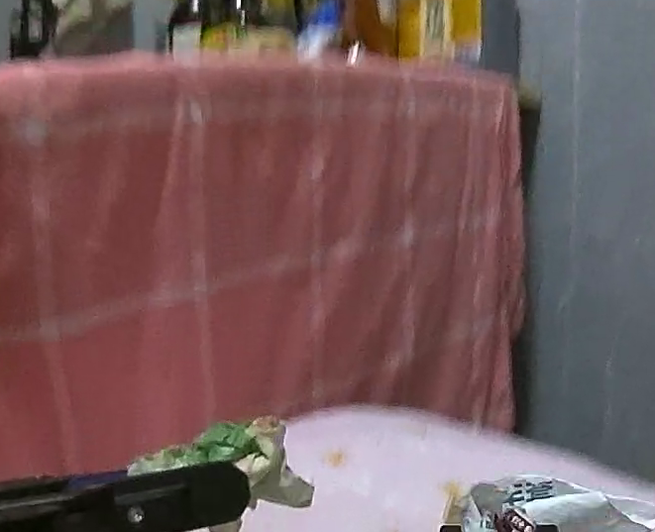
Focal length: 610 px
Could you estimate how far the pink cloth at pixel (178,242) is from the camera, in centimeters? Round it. The pink cloth at pixel (178,242) sits 37cm from the camera.
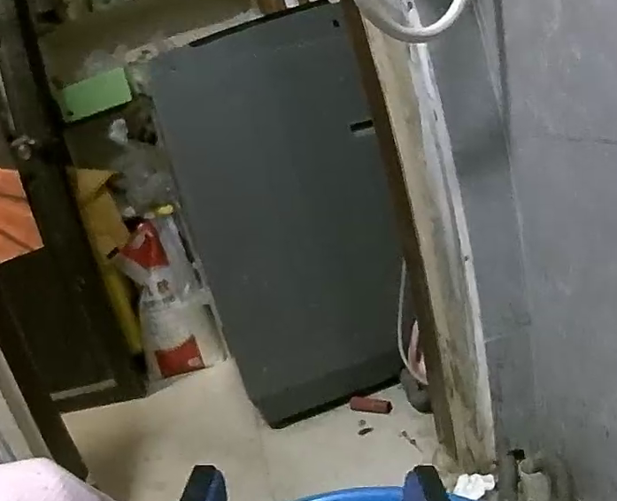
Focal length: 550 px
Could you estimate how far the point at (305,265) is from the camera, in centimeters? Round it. The point at (305,265) sits 113cm from the camera.
